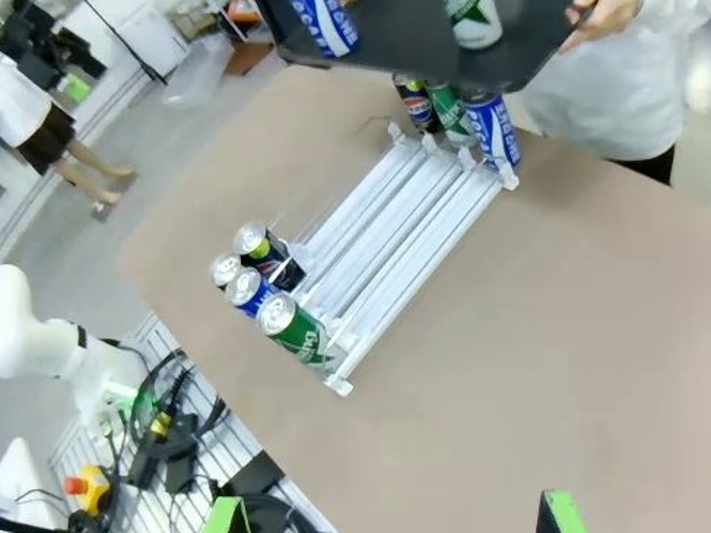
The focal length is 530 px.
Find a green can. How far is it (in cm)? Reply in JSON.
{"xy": [282, 319], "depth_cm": 57.4}
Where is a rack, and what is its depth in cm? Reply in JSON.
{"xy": [367, 256], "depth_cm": 74.8}
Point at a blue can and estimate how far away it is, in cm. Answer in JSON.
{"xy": [486, 110], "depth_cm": 62.9}
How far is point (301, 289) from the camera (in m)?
0.763
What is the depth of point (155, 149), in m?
3.090
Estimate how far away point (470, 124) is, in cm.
72.2
